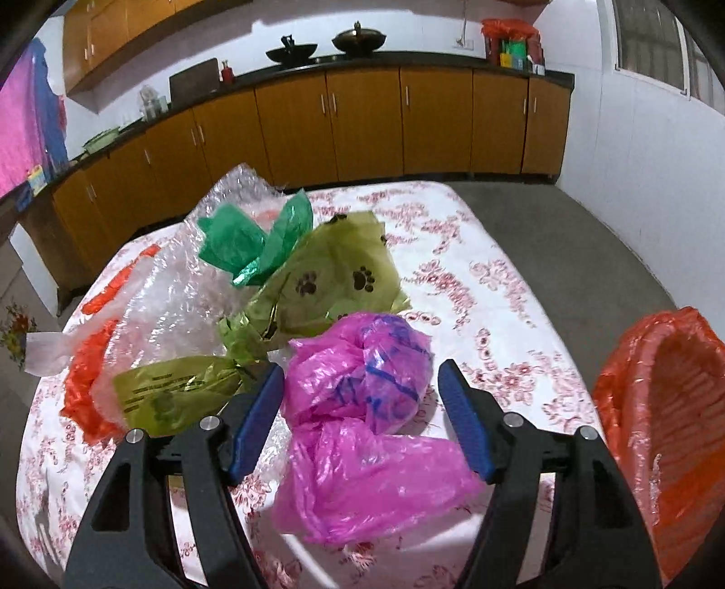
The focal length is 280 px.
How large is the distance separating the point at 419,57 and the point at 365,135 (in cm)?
81.3

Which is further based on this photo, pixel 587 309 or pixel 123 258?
pixel 587 309

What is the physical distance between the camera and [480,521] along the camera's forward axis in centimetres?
9.0

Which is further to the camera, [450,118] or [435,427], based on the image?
[450,118]

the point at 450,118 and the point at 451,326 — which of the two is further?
the point at 450,118

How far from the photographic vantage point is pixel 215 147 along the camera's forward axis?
125.0 cm

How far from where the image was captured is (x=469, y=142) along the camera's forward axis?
136.0 centimetres

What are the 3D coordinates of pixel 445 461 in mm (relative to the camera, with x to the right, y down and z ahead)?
(32, 64, 90)

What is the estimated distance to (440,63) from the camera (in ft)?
3.40

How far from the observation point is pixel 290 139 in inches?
51.04

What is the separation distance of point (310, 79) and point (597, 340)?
1.66 meters

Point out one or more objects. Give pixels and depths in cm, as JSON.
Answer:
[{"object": "pink bag", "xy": [357, 385], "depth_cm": 11.0}, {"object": "green bag", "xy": [335, 276], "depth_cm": 17.4}]

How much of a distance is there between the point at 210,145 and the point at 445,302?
1.62 m

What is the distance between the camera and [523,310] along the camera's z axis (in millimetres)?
182

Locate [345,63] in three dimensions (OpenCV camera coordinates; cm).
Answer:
(-7.9, -115.0, 103.3)

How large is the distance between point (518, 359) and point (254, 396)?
0.15m

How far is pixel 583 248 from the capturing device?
1016mm

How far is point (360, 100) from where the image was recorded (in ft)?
3.88
